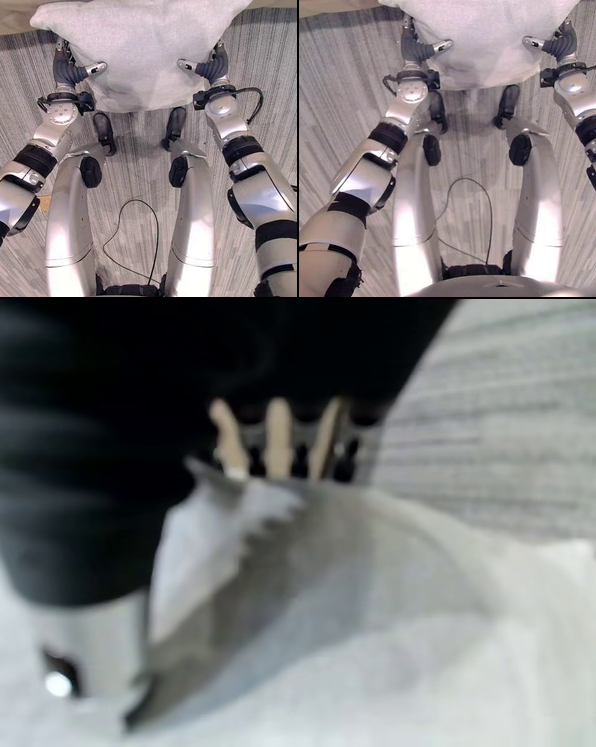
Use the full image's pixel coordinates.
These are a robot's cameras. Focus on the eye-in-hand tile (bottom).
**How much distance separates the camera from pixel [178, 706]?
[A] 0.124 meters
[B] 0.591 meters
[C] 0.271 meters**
A

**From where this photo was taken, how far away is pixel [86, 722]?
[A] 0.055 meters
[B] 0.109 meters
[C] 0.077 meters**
B

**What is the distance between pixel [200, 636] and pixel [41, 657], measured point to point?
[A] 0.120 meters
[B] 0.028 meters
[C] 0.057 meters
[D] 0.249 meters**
C

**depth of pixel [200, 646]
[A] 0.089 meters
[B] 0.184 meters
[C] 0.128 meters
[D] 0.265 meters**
C

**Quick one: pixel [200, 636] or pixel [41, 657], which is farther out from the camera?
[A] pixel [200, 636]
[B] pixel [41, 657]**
A

